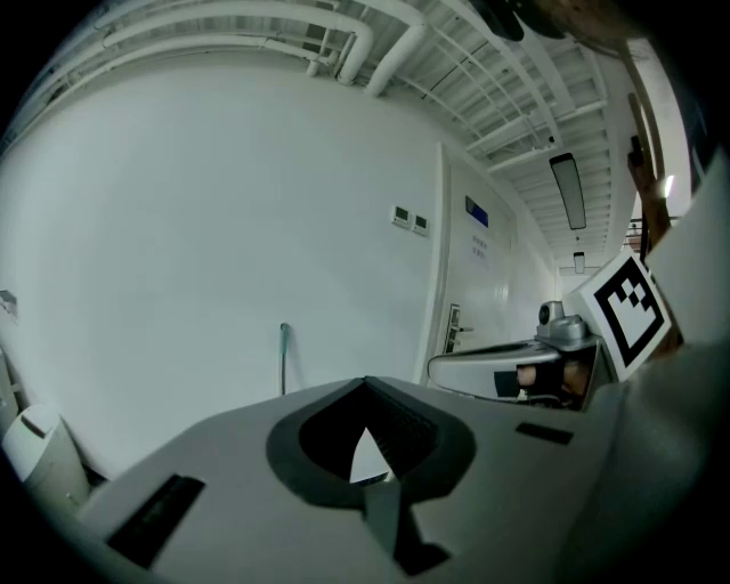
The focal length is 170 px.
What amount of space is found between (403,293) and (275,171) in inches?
26.96

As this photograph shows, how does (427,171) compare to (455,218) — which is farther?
(455,218)

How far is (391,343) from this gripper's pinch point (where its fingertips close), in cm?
63.3

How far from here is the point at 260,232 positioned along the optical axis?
487 millimetres

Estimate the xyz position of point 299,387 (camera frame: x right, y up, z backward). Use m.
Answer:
(-0.234, -0.341, -0.545)

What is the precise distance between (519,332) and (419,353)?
141.4 cm

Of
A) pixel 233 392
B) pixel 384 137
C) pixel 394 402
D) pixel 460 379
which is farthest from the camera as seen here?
pixel 384 137

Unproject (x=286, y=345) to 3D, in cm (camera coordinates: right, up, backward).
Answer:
(-26.0, -17.8, -53.0)

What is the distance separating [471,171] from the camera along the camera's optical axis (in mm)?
976

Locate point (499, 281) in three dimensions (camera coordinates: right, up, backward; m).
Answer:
(1.011, 0.080, -1.110)

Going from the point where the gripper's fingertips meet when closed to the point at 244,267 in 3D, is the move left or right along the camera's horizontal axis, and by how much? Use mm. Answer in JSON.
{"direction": "left", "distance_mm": 383}

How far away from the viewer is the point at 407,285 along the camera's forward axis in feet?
2.42

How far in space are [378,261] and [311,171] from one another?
1.406 feet

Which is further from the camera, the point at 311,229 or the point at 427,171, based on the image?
the point at 427,171

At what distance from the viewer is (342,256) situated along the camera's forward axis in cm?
61.0

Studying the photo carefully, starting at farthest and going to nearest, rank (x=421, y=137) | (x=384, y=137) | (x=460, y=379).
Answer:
(x=421, y=137) → (x=384, y=137) → (x=460, y=379)

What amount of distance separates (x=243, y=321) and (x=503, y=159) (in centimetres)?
223.9

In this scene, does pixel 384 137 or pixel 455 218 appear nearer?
pixel 384 137

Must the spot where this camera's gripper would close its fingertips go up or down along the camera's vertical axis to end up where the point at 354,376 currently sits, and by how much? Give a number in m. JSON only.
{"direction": "down", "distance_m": 0.284}

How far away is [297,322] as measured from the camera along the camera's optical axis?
1.791 feet

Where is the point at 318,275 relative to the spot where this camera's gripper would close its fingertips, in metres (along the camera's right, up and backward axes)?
(-0.167, 0.109, -0.465)

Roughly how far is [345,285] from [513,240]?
1645 mm

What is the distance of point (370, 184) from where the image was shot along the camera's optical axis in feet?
2.12

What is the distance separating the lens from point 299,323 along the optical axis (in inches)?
21.60

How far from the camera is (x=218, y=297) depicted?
1.424ft

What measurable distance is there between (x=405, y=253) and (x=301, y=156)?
57.2cm

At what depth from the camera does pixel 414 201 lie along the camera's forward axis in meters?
0.74
